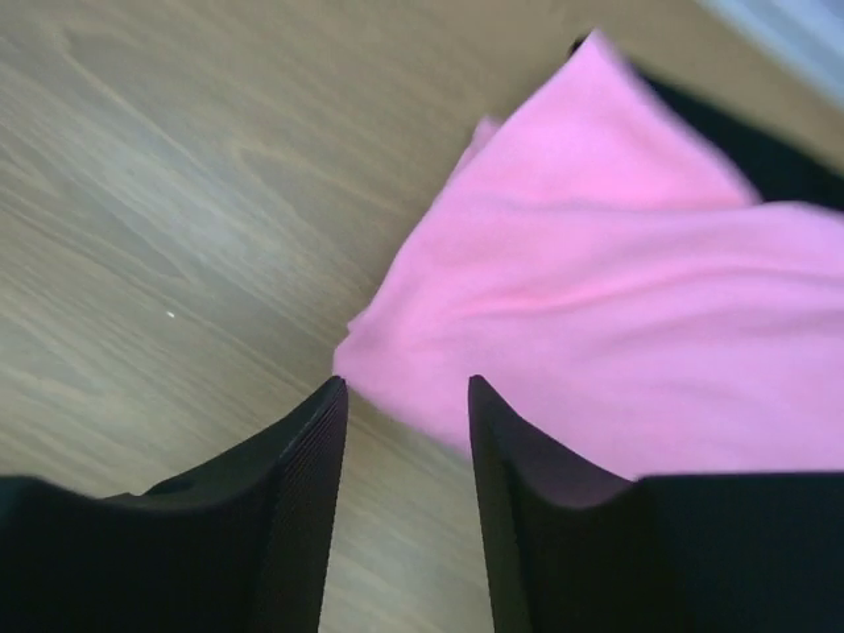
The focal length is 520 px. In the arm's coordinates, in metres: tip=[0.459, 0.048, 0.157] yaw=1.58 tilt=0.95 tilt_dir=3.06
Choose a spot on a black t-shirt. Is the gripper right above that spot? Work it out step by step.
Black t-shirt: pixel (781, 152)
Where the gripper would land: (388, 376)
Error right in the image ≈ 0.220 m
Error up in the image ≈ 0.120 m
Image right, in the arm's axes = (cos(yaw), sin(yaw)) = (cos(1.58), sin(1.58)) = (-0.009, 1.000)
Image up, in the arm's axes = (-sin(yaw), cos(yaw)) = (-1.000, -0.009)
Move = error right · image right + error up · image up = 0.220 · (-0.009, 1.000) + 0.120 · (-1.000, -0.009) = (-0.122, 0.219) m
Goal = tip + move = (0.459, 0.048) + (-0.122, 0.219) = (0.337, 0.267) m
Length of the move = √((-0.122)² + 0.219²) = 0.251 m
Lined up (within 0.02 m)? 0.251 ≥ 0.02, so no
